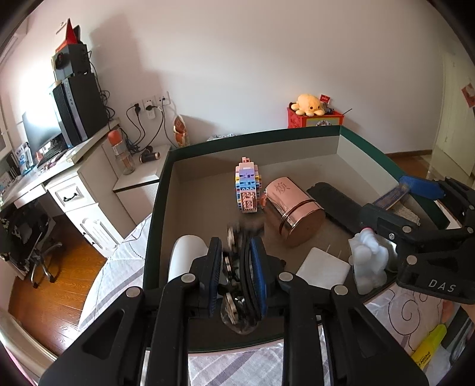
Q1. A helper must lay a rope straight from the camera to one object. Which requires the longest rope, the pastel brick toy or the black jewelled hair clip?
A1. The pastel brick toy.

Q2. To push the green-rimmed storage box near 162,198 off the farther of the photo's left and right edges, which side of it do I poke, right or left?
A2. Left.

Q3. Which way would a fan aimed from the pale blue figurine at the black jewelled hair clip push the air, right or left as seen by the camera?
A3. Left.

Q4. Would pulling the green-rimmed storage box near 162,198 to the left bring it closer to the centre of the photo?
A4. No.

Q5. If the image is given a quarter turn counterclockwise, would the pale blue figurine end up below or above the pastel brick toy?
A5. Above.

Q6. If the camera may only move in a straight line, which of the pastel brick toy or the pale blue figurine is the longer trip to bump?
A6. The pastel brick toy.

